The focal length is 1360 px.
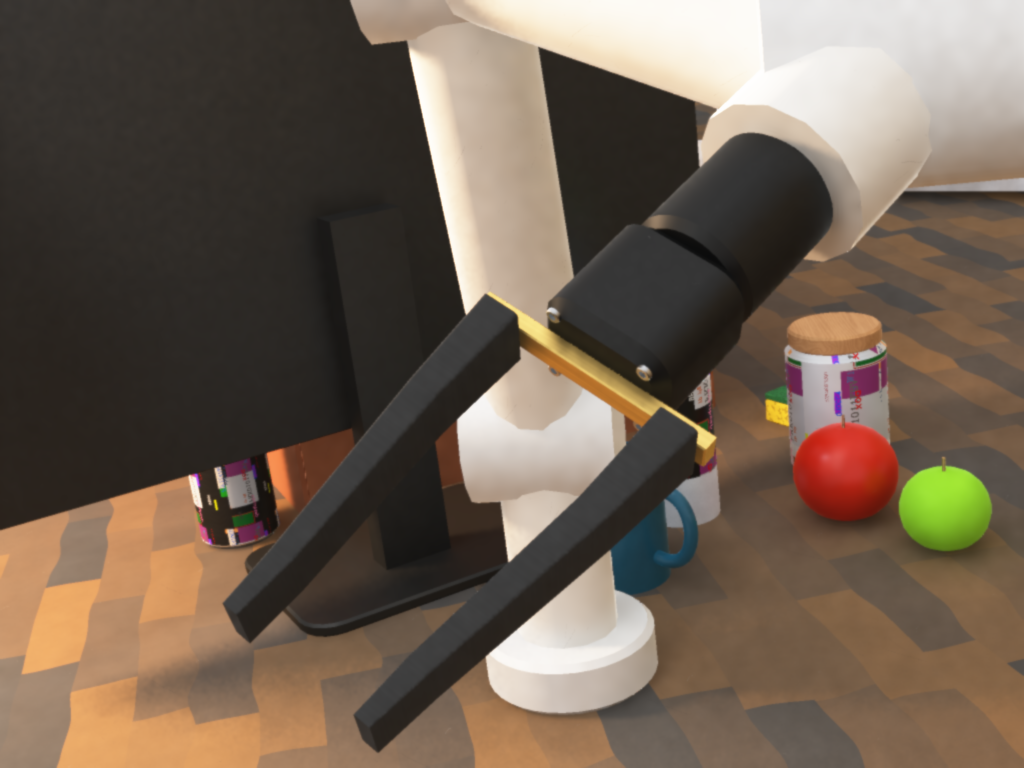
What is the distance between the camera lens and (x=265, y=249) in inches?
37.67

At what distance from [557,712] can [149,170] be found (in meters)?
0.442

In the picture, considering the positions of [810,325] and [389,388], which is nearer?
[389,388]

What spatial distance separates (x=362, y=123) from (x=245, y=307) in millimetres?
156

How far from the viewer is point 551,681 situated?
0.821m

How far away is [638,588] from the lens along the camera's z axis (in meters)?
0.968

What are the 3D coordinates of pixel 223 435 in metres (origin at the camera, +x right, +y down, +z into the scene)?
(-0.206, 0.037, 0.972)

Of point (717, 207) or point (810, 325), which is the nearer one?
point (717, 207)

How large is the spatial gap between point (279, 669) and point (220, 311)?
25.1cm

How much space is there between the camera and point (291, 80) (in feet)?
3.081

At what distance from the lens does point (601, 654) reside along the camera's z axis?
82.6 centimetres

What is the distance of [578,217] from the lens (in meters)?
1.077

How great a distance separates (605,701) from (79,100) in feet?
1.659

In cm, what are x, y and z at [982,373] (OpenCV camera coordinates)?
(45.4, -1.0, 131.2)

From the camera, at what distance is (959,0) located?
443mm

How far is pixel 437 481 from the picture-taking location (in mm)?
1036

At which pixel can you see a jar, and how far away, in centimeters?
(835, 374), 107.6 centimeters

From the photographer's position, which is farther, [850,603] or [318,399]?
[318,399]
